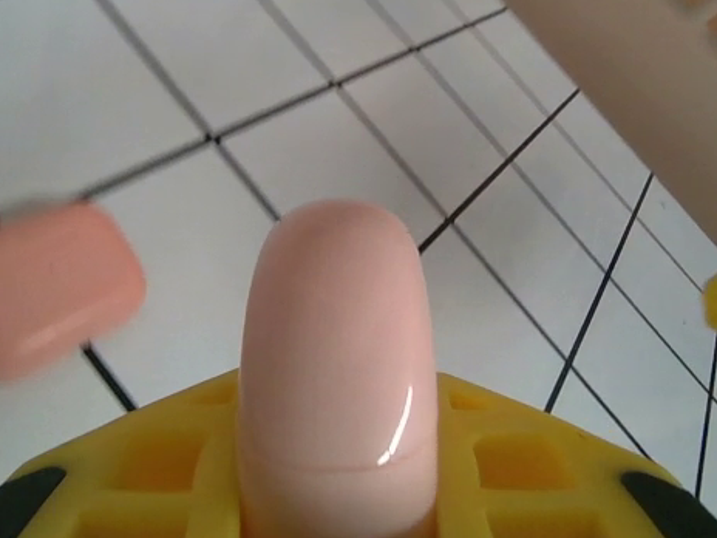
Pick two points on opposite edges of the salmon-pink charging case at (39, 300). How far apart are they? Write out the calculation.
Real span: about 4.3 cm
Endpoints: (1, 224), (65, 353)
Apparent span = sqrt((65 - 1)^2 + (353 - 224)^2) = 144 px
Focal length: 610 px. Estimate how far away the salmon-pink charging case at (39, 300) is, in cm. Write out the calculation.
Depth = focal length * real span / apparent span = 610 * 4.3 / 144 = 18.2 cm
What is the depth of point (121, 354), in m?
0.200
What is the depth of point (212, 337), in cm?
22.2
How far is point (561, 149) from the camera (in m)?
0.472
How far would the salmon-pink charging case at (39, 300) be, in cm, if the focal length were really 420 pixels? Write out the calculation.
Depth = focal length * real span / apparent span = 420 * 4.3 / 144 = 12.5 cm
